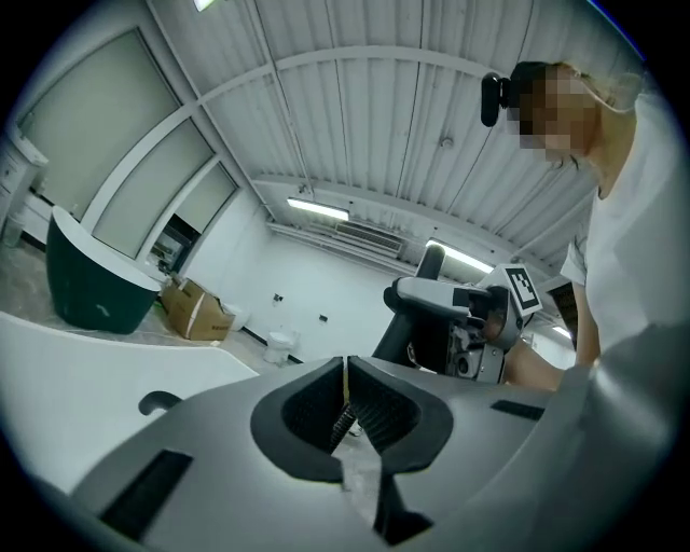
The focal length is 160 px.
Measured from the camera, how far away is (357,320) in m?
3.187

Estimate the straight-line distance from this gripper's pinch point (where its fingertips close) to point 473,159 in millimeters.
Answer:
2095

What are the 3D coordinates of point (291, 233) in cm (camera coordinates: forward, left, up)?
(361.6, 122.9, 96.7)

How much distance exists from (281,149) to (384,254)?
8.404ft

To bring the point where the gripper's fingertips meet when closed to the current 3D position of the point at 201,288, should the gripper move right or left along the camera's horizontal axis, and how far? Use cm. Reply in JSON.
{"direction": "left", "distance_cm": 184.6}

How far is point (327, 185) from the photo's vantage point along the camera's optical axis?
2.332 m

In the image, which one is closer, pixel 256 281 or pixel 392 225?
pixel 392 225

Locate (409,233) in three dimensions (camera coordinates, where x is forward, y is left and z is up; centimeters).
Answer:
(269.8, -113.1, 73.1)

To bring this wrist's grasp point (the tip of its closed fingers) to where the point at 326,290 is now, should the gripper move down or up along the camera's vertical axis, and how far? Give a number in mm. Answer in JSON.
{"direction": "down", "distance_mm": 280}

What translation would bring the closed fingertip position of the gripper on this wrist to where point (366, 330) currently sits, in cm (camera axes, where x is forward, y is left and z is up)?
(299.7, -41.5, -104.7)

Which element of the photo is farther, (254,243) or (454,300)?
(254,243)

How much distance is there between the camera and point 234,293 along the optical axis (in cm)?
340.5

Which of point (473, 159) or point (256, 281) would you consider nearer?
point (473, 159)

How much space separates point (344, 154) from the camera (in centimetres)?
183.4

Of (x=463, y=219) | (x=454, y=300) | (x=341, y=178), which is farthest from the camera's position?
(x=341, y=178)

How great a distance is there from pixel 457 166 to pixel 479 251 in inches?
61.54

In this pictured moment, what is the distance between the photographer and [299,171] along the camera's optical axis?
237.6cm

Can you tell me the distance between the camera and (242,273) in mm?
3491

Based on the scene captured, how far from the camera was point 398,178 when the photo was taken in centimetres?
185.0

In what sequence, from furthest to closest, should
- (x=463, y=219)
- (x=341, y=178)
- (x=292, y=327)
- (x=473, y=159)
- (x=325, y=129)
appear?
(x=292, y=327) > (x=341, y=178) > (x=463, y=219) > (x=325, y=129) > (x=473, y=159)

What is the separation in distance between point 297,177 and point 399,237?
209.0 cm

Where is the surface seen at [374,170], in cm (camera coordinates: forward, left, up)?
(189.7, -39.2, 136.3)

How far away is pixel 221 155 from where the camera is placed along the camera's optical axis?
2.058m

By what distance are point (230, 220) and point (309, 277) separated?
6.775 ft

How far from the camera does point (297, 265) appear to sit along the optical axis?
367.8 centimetres

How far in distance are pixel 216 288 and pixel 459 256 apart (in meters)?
4.482

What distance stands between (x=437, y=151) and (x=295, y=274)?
3.342 meters
